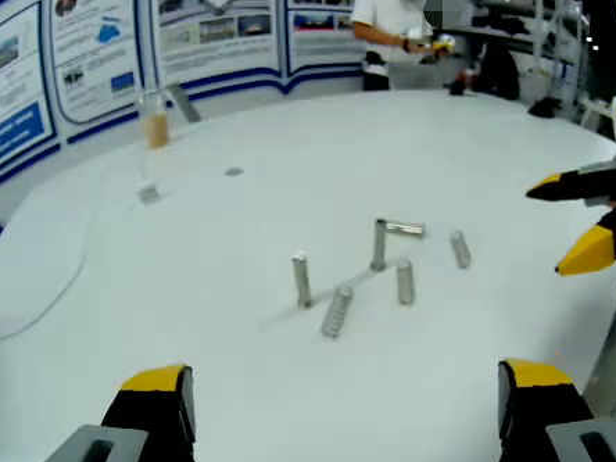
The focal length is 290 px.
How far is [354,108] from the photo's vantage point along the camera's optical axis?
95.9cm

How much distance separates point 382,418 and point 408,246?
206 millimetres

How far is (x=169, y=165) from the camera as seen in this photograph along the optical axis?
2.061ft

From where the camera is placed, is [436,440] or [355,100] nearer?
[436,440]

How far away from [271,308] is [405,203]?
0.253m

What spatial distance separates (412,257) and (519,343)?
0.153m

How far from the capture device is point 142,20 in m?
1.383

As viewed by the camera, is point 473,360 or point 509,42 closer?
point 473,360

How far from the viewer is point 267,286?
29.7 cm

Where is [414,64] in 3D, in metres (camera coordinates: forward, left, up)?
(1.369, -0.566, 0.930)

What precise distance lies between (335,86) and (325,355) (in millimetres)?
2607

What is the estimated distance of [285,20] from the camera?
1874mm

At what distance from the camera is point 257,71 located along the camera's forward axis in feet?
6.656

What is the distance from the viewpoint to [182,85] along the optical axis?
5.954 feet

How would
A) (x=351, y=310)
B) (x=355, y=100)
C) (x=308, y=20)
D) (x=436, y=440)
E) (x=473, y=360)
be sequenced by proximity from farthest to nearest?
(x=308, y=20) > (x=355, y=100) > (x=351, y=310) > (x=473, y=360) > (x=436, y=440)

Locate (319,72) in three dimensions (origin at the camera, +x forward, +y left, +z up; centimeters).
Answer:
(226.9, -7.3, 135.5)

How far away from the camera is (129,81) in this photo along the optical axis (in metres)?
1.590

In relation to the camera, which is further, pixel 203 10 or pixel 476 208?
pixel 203 10

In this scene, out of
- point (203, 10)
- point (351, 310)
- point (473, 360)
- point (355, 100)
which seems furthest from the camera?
point (203, 10)

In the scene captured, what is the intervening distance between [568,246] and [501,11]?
3.786 metres

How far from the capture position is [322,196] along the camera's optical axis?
1.455ft

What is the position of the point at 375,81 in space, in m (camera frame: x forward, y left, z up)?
(1.487, -0.364, 0.854)

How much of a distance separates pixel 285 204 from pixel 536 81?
2361 millimetres
